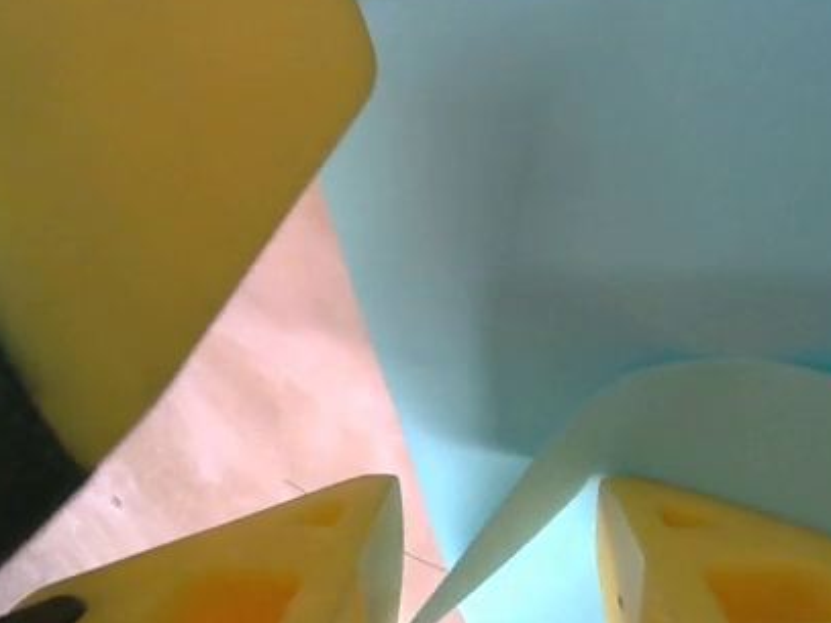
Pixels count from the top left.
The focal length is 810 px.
You point straight at the flat sheet at (x=766, y=17) after moving 2.1 cm to the right and 5.8 cm up.
The flat sheet at (x=766, y=17) has a depth from the camera of 6.4 cm.
